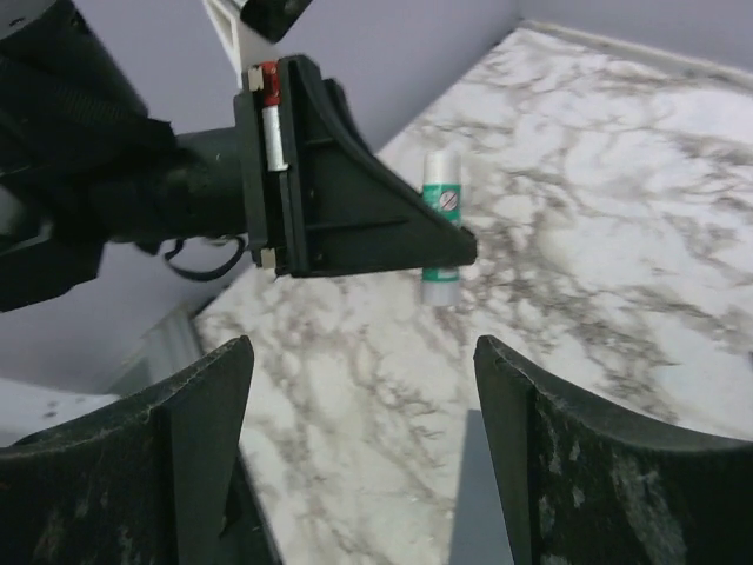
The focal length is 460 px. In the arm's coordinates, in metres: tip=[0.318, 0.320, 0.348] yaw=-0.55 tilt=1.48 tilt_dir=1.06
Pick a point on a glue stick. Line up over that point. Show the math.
Glue stick: pixel (440, 283)
Where the gripper would land: (540, 502)
Error right in the image ≈ 0.010 m (measured in the arm's xy plane; from this camera angle, the point appears left of the landing spot)
Error up in the image ≈ 0.061 m
Image right, in the arm's axes = (cos(yaw), sin(yaw)) = (cos(-0.55), sin(-0.55)) = (0.853, -0.523)
Image up, in the arm's axes = (-sin(yaw), cos(yaw)) = (0.523, 0.853)
Move = error right × image right + error up × image up = 0.010 × (0.853, -0.523) + 0.061 × (0.523, 0.853) = (0.040, 0.047) m
Target = tip + move = (0.318, 0.320) + (0.040, 0.047) = (0.358, 0.367) m
Distance to move = √(0.040² + 0.047²) = 0.062 m
Lined up already (within 0.02 m)? 0.062 ≥ 0.02, so no
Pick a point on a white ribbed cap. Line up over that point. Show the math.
White ribbed cap: pixel (440, 164)
Where the gripper would land: (540, 502)
Error right in the image ≈ 0.026 m (measured in the arm's xy plane; from this camera angle, the point appears left of the landing spot)
Error up in the image ≈ 0.103 m
Image right, in the arm's axes = (cos(yaw), sin(yaw)) = (cos(-0.55), sin(-0.55)) = (0.853, -0.523)
Image up, in the arm's axes = (-sin(yaw), cos(yaw)) = (0.523, 0.853)
Move = error right × image right + error up × image up = 0.026 × (0.853, -0.523) + 0.103 × (0.523, 0.853) = (0.076, 0.074) m
Target = tip + move = (0.318, 0.320) + (0.076, 0.074) = (0.394, 0.394) m
Distance to move = √(0.076² + 0.074²) = 0.106 m
Lined up already (within 0.02 m)? 0.106 ≥ 0.02, so no
